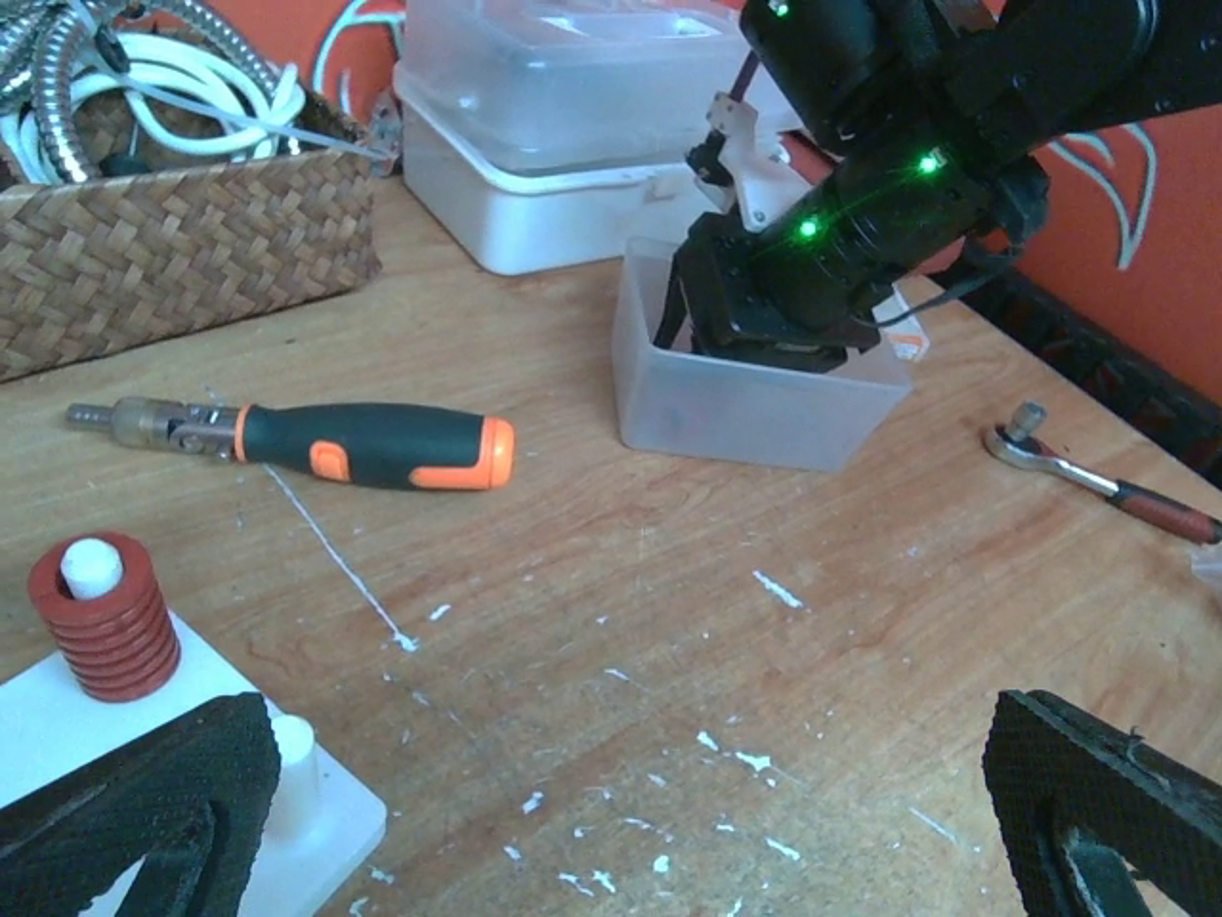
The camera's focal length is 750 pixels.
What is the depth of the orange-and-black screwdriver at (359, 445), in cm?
31.8
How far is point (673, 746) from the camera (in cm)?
28.9
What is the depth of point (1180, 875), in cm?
6.2
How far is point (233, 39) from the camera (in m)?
0.363
